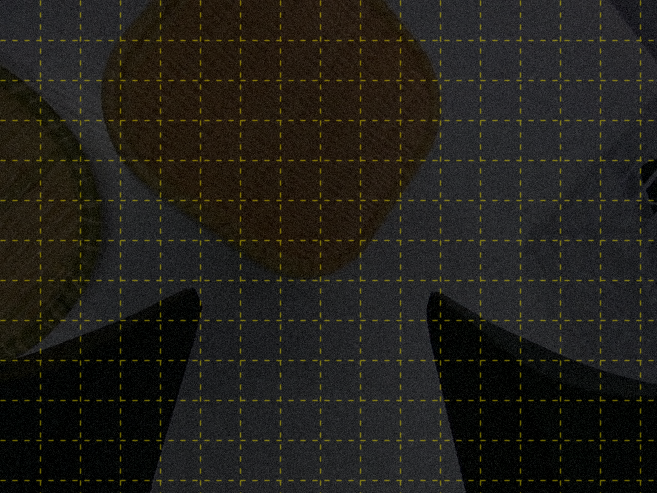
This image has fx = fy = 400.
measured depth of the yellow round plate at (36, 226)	0.217 m
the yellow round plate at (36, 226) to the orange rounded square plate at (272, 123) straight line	0.152 m
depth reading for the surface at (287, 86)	0.272 m
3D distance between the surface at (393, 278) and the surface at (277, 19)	0.210 m
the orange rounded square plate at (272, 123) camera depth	0.271 m
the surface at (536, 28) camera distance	0.368 m
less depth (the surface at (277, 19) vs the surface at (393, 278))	The surface at (277, 19)
